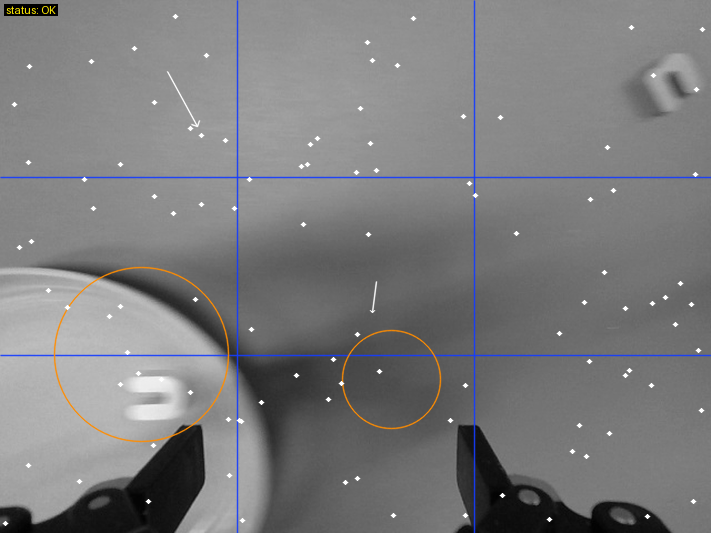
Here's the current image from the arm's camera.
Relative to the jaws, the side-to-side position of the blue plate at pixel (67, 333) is 5 inches left.
